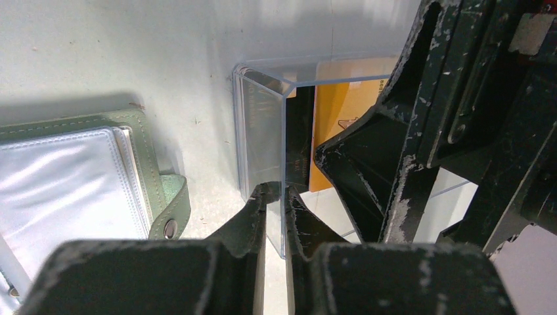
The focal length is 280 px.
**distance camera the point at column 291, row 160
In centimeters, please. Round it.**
Approximately 18cm.

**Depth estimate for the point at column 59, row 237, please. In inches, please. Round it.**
Approximately 5in.

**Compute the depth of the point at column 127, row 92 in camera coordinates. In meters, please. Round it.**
Approximately 0.14m.

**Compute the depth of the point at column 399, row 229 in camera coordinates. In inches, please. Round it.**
Approximately 4in.

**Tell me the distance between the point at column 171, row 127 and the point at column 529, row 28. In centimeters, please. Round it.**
Approximately 15cm.

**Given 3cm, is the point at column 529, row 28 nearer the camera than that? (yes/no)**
No.

